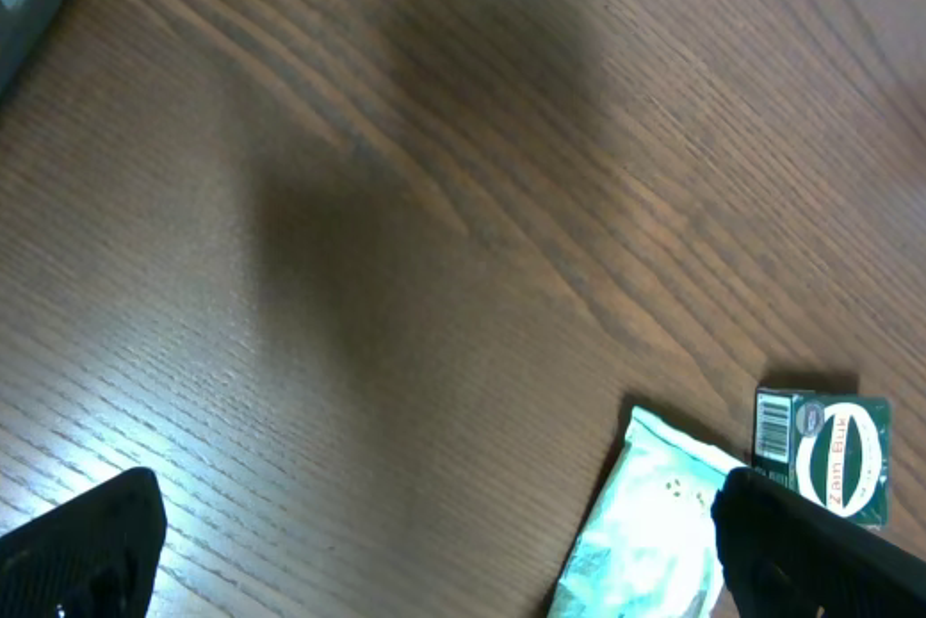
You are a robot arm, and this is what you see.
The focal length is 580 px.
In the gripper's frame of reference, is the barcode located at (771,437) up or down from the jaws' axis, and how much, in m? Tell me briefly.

Shift 0.111m down.

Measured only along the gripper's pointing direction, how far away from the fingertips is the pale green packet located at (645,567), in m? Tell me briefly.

0.096m forward.

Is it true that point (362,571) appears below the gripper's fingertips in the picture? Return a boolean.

True.

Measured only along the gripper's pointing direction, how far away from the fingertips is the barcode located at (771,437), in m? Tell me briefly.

0.151m forward.

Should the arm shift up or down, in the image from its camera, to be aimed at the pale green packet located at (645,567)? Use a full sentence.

Go down to aim at the pale green packet located at (645,567).

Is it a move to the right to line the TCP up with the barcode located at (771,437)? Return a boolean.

True

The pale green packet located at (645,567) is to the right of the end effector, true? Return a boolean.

True

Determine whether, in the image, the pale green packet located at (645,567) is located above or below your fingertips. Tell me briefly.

In the image, the pale green packet located at (645,567) is below the fingertips.

